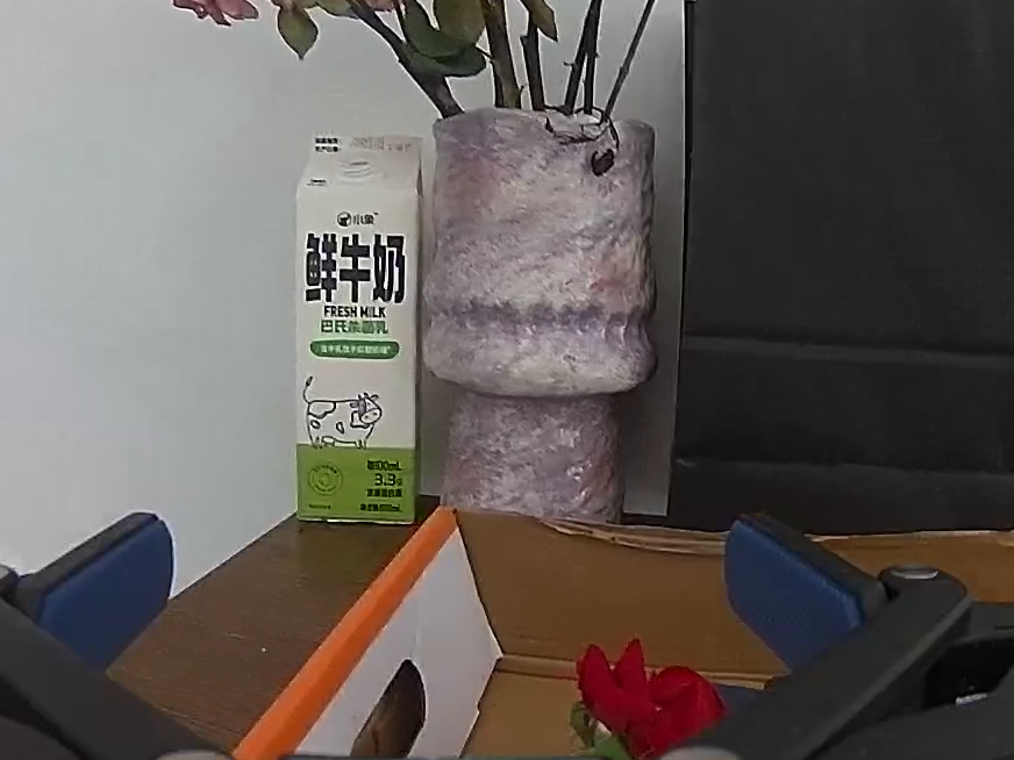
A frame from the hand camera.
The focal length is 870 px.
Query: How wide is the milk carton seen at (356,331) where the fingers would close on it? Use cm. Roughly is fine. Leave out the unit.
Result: 7
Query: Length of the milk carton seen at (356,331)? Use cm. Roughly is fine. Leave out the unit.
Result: 23
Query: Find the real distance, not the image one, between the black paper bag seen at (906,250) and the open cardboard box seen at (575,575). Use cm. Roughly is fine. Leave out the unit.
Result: 24
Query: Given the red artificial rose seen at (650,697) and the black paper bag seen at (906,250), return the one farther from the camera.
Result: black paper bag
